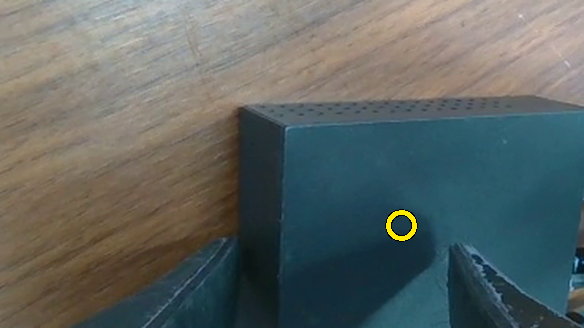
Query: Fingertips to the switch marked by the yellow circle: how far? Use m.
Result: roughly 0.015 metres
